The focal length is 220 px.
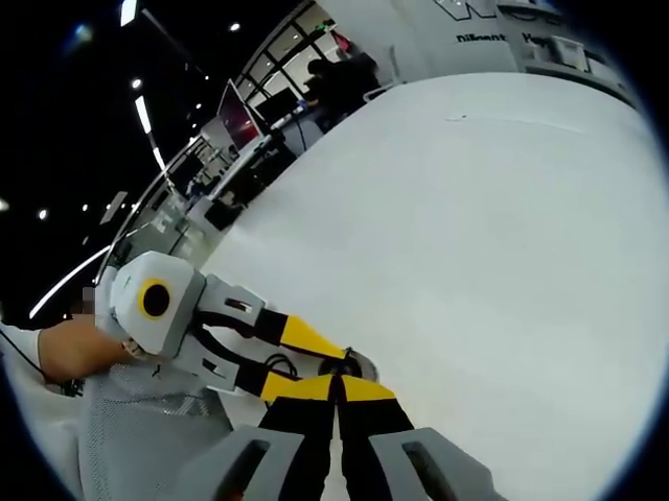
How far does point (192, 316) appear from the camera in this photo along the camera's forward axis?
0.458ft

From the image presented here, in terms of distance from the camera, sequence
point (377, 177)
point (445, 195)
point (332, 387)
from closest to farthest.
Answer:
point (332, 387) → point (445, 195) → point (377, 177)

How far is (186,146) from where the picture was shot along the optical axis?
12.456 ft

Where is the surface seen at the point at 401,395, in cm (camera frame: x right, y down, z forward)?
(4.3, 8.5, 12.5)

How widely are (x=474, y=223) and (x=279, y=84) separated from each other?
173.82 inches

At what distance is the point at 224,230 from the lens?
10.936 feet

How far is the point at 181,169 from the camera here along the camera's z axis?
2488mm

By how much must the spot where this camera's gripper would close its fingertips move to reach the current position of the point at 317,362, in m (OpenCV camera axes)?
(-0.021, 0.020, 0.050)

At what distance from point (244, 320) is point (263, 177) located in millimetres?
2795

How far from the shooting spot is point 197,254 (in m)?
3.529

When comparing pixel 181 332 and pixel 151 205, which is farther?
pixel 151 205

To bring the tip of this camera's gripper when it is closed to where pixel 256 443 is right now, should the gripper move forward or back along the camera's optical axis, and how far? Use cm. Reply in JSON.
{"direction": "back", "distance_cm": 8.0}

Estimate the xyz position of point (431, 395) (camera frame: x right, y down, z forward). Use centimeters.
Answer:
(6.0, 8.2, 11.5)

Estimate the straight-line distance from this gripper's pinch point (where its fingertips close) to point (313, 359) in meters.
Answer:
0.062

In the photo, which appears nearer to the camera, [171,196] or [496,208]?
[496,208]

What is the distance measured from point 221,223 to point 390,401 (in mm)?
3839

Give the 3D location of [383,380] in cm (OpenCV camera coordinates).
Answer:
(3.3, 8.0, 13.9)

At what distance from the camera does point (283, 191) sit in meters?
0.485

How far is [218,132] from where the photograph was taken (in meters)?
4.059

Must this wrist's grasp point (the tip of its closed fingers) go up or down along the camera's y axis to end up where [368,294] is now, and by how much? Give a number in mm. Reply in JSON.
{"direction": "up", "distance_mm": 38}

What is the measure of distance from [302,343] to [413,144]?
341 millimetres

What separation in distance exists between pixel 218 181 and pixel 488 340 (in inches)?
36.34

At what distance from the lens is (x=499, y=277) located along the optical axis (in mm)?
132

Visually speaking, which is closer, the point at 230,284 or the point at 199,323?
the point at 199,323

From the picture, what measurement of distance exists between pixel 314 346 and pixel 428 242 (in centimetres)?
13.2

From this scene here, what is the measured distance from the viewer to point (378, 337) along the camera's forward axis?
16.1 centimetres

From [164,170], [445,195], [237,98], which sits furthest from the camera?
[164,170]
